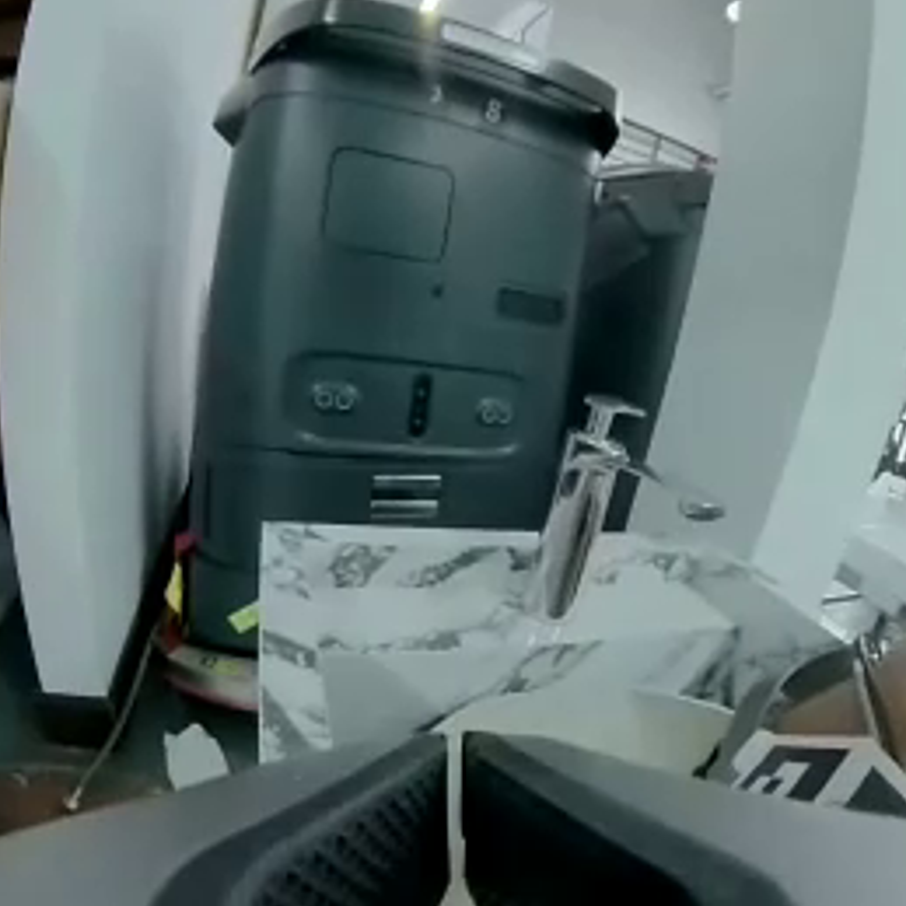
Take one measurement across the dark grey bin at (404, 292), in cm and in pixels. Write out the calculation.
Physical span ≈ 54.4 cm
Opposite edges: (209, 318), (575, 347)
Apparent span = sqrt((575 - 209)^2 + (347 - 318)^2) = 367 px
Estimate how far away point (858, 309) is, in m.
0.53
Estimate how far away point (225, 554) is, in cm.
75.1
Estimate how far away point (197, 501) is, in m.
0.76
